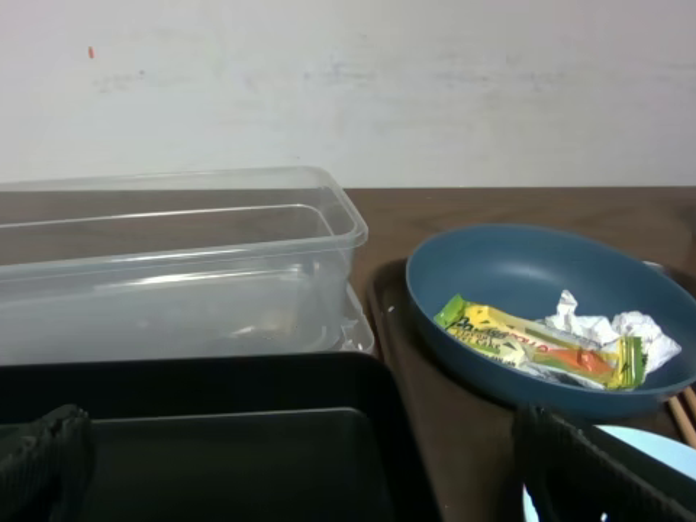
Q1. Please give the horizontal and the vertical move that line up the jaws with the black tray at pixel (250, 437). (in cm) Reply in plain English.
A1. I'd say 3.0 centimetres left and 14.9 centimetres down.

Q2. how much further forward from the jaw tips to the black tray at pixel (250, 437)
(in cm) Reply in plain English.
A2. Estimated 13.9 centimetres.

